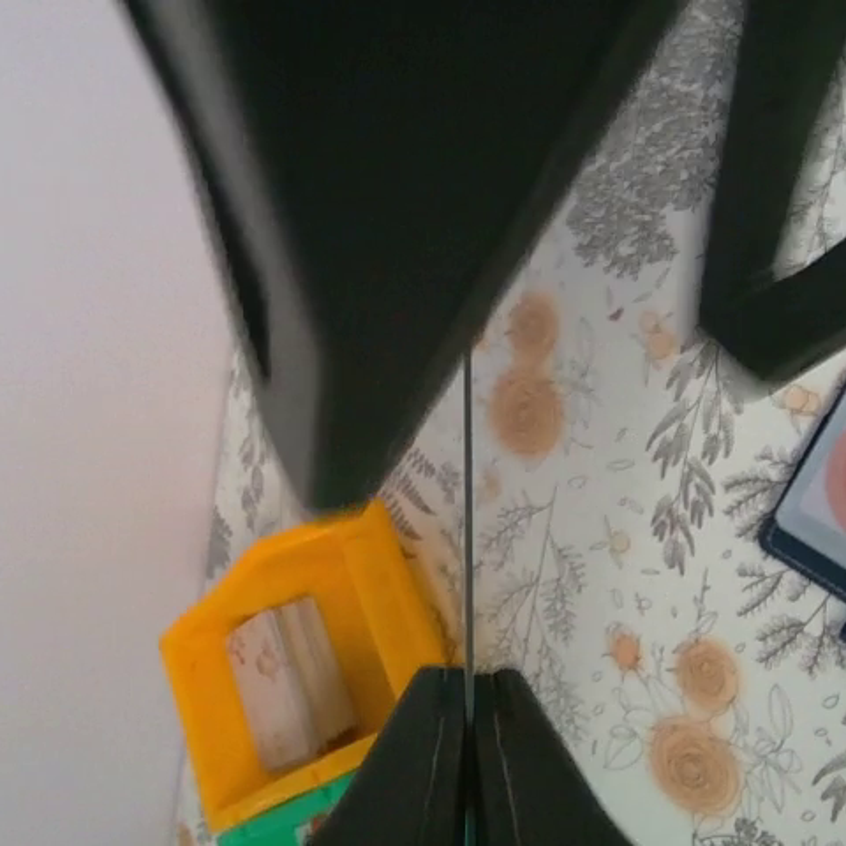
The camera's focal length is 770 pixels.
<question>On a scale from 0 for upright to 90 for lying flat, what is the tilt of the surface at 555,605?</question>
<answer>About 90°</answer>
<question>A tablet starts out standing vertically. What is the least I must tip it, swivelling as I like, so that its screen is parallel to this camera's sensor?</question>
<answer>About 46°</answer>
